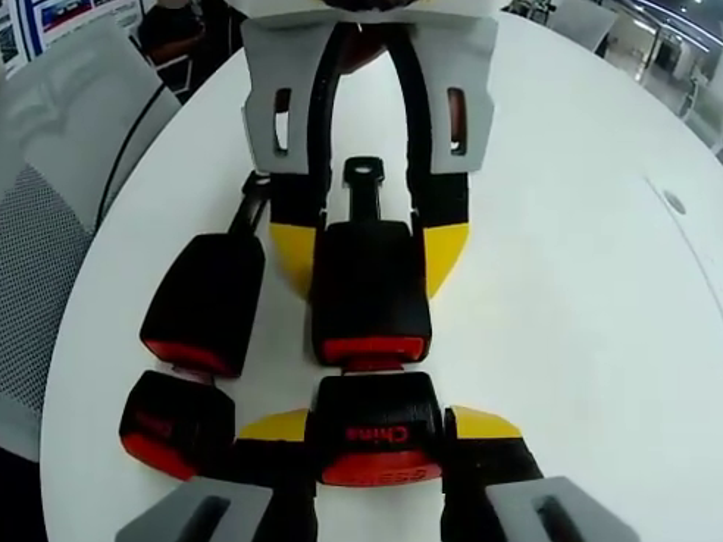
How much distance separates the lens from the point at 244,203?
199 millimetres

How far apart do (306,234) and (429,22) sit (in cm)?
9.7

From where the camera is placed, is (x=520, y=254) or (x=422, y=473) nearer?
(x=422, y=473)

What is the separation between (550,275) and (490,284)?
0.159 ft

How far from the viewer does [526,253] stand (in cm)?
19.0

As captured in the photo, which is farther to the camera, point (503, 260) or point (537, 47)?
point (537, 47)

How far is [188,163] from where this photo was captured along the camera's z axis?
252mm

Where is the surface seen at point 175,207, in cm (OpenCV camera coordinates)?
(-15.0, -5.2, 21.6)

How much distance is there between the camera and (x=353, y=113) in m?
0.29

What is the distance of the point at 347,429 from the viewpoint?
0.10 metres

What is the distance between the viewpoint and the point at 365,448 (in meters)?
0.10

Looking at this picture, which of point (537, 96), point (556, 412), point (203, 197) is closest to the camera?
point (556, 412)

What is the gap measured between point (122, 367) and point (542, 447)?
236 millimetres

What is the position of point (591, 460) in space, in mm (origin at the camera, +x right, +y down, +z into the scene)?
(124, 101, 109)

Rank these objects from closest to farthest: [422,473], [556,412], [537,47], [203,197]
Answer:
[422,473] < [556,412] < [203,197] < [537,47]

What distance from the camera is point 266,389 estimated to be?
0.455ft

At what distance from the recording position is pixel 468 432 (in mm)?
87

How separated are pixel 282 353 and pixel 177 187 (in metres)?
0.19

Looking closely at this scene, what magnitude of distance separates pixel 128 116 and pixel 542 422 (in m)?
0.46

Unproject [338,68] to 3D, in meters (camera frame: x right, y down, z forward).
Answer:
(-0.009, -0.078, 0.102)

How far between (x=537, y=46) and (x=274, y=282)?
0.78 metres

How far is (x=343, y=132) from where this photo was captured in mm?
270
